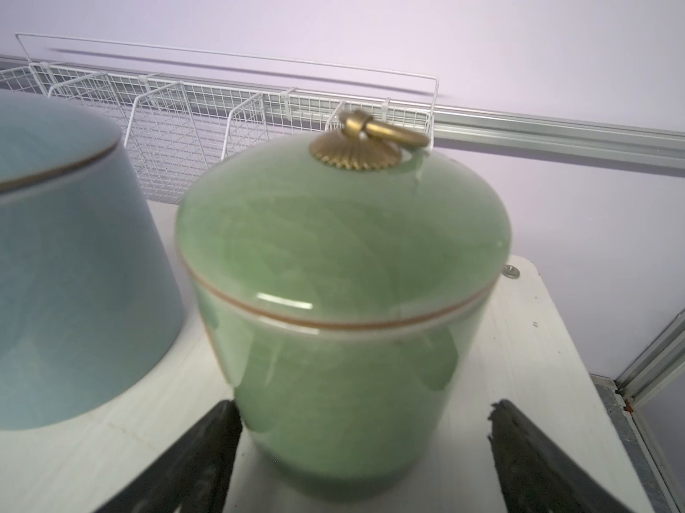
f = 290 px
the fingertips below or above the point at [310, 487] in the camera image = above
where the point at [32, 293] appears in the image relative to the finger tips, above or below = above
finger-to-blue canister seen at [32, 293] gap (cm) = 10.4
